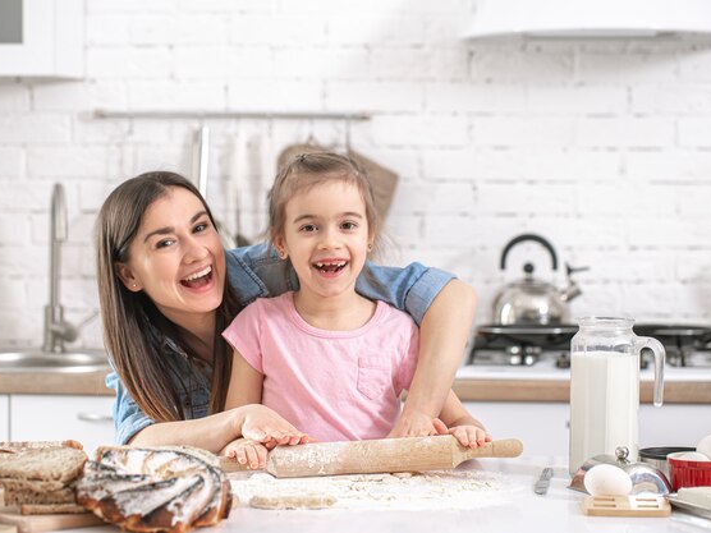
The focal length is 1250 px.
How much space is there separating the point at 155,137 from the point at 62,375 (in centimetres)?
90

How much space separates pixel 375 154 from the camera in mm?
3714

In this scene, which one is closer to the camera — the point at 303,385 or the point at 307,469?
the point at 307,469

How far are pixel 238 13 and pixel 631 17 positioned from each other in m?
1.20

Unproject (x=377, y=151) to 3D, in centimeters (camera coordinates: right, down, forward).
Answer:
(7, -34, 371)

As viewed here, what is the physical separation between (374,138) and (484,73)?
1.24ft

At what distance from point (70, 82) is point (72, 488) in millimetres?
2456

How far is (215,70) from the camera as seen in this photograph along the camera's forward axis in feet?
12.3

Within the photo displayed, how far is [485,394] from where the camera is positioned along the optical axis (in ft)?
10.2

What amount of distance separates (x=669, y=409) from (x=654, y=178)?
0.86 m

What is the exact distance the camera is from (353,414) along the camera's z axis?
7.10 feet

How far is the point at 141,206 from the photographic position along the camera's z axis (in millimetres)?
2162

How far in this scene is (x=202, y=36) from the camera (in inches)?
147

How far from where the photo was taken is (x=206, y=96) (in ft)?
12.3

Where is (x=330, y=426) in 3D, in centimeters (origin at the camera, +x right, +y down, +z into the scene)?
(-4, 28, 216)

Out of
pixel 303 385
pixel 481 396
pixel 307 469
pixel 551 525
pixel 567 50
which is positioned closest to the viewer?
pixel 551 525

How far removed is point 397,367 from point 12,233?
6.36 ft

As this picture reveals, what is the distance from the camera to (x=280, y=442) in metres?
1.81

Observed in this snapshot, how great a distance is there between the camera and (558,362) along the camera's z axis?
3.24m

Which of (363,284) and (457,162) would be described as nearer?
(363,284)

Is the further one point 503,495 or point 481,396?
point 481,396

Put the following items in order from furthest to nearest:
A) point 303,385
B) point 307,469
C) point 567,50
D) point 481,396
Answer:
1. point 567,50
2. point 481,396
3. point 303,385
4. point 307,469

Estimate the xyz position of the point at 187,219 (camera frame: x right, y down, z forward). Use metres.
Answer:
(-0.30, -0.08, 2.19)
